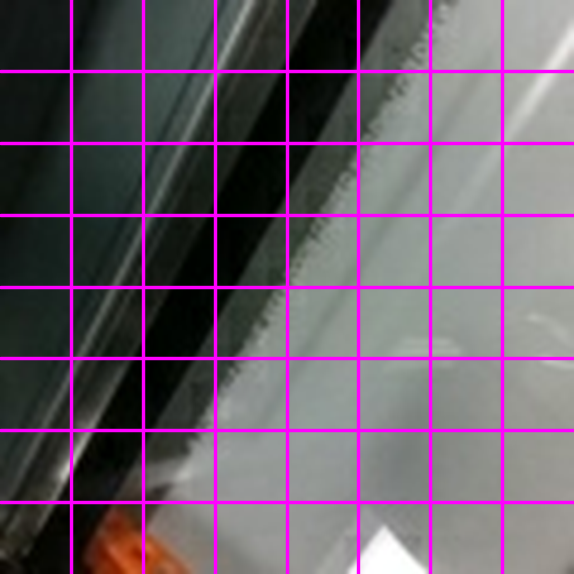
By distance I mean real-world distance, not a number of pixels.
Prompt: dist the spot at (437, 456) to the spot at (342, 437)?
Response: Close to 2.9 cm.

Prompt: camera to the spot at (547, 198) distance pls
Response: Close to 18.4 cm.

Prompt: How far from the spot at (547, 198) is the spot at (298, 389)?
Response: Straight line: 9.0 cm.

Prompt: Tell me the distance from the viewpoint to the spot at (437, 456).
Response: It's 20.5 cm away.

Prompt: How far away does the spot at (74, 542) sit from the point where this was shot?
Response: Around 23.5 cm.

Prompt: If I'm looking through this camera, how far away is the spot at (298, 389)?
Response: About 22.1 cm.

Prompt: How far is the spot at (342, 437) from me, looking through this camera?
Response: The camera is 21.7 cm from the spot at (342, 437).

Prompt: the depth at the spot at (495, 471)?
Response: I'd estimate 19.8 cm.

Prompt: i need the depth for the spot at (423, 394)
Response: Estimated at 20.4 cm.

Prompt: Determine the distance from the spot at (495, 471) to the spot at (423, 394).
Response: roughly 2.8 cm

